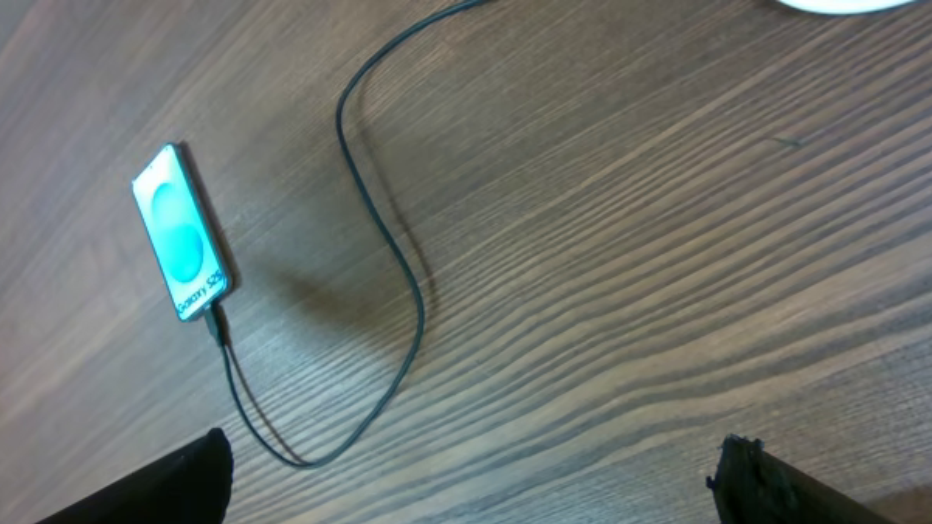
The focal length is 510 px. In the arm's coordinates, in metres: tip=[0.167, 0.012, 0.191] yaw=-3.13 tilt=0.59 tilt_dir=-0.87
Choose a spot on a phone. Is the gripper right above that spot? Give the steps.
Phone: at (191, 262)
Spot straight below the gripper: (618, 347)
Offset right in the image ~ -0.346 m
Offset up in the image ~ 0.052 m
Image right, in the arm's axes = (cos(yaw), sin(yaw)) = (cos(-3.13), sin(-3.13)) = (-1.000, -0.012)
Image up, in the arm's axes = (-sin(yaw), cos(yaw)) = (0.012, -1.000)
Move = offset right * image right + offset up * image up = -0.346 * (-1.000, -0.012) + 0.052 * (0.012, -1.000) = (0.347, -0.048) m
Goal = tip + move = (0.167, 0.012) + (0.347, -0.048) = (0.514, -0.036) m
Length of the move = sqrt(0.347**2 + (-0.048)**2) = 0.350 m
Lined up (within 0.02 m)? 0.350 >= 0.02, so no
